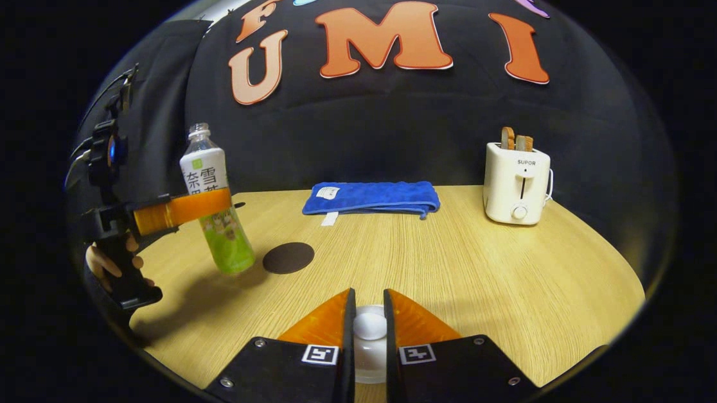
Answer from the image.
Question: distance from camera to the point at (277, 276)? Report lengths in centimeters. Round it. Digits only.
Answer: 28

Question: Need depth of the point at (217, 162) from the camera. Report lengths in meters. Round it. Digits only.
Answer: 0.19

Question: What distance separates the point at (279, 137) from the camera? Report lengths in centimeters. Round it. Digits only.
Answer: 64

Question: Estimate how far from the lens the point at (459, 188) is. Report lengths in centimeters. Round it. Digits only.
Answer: 58

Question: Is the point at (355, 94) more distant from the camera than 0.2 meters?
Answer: yes

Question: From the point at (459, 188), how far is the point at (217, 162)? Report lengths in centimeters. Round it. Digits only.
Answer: 61

